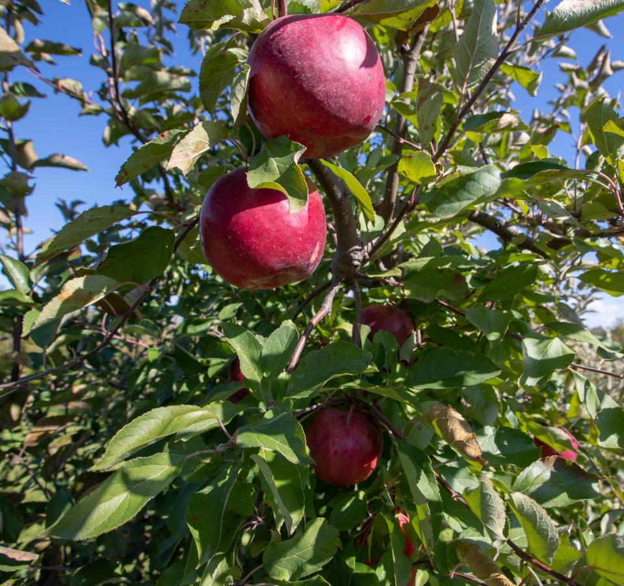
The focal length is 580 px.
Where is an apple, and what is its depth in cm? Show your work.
Location: (316, 83)
Edges: (273, 21), (359, 143)
Size in the image = sqrt((359 - 273)^2 + (143 - 21)^2) = 149 px
Physical size ≈ 8.6 cm
Distance from the camera = focal length * physical size / size in the image = 580 * 8.6 / 149 = 33.5 cm
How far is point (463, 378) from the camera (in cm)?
40.2
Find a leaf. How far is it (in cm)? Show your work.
Location: (162, 429)
Edges: (92, 468), (235, 405)
Size in the image = sqrt((235 - 92)^2 + (468 - 405)^2) = 156 px
Physical size ≈ 8.4 cm
Distance from the camera = focal length * physical size / size in the image = 580 * 8.4 / 156 = 31.2 cm
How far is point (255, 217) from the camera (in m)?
0.367
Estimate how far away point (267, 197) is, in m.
0.371
